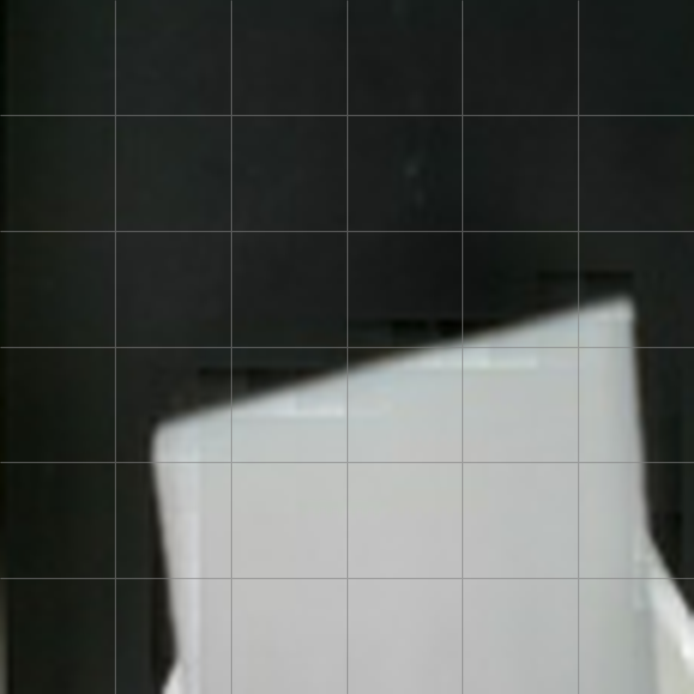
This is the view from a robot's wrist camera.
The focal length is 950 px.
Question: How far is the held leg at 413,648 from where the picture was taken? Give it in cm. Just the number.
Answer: 7.1

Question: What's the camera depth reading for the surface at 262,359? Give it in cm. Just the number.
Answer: 16.8

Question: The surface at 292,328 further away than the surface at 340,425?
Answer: yep

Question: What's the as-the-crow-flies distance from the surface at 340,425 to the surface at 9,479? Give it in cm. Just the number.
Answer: 11.8

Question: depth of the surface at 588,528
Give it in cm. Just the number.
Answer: 6.9

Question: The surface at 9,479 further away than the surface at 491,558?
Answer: yep

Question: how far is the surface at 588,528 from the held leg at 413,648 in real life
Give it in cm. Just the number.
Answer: 1.4

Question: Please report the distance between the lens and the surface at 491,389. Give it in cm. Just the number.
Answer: 6.8

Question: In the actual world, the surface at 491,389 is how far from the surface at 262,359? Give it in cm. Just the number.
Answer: 10.3

